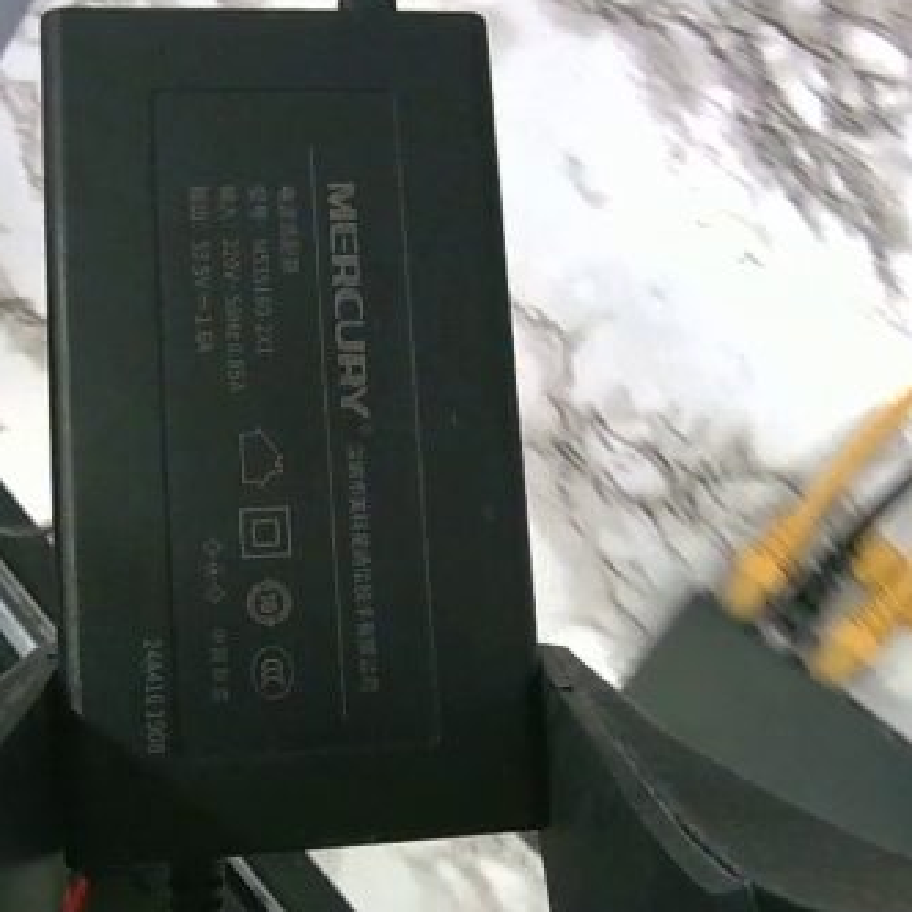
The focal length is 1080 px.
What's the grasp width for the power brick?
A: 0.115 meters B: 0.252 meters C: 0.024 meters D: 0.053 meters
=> D
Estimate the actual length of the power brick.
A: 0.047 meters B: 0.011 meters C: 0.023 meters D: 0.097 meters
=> D
